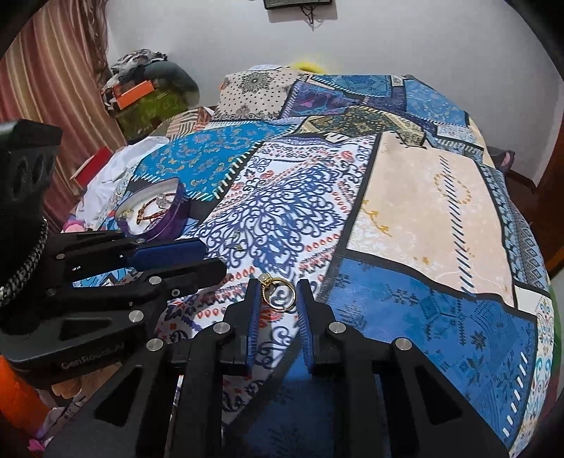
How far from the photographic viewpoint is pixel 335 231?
14.9 cm

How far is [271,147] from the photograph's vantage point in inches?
11.41

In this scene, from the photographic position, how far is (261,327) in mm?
113

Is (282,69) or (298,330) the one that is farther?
(282,69)

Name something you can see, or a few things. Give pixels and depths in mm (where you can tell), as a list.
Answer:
- orange box [135,93]: 1039 mm
- gold ring [280,292]
- bedspread [423,211]: 164 mm

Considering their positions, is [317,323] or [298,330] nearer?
[317,323]

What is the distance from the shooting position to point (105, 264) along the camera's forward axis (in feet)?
0.361

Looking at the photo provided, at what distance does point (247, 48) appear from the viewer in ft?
3.488

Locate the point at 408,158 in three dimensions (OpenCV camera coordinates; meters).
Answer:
(0.164, -0.092, 0.219)

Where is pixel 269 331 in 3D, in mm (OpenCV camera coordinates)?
(-3, 54, 111)

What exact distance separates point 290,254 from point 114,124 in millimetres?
1951

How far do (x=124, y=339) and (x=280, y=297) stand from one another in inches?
3.52

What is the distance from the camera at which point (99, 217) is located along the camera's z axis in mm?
356

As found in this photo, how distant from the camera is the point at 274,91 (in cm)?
51.8

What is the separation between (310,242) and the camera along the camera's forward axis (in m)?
0.147

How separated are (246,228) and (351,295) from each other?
8.9 centimetres

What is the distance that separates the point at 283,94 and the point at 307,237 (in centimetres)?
53.8

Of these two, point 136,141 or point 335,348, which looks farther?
point 136,141
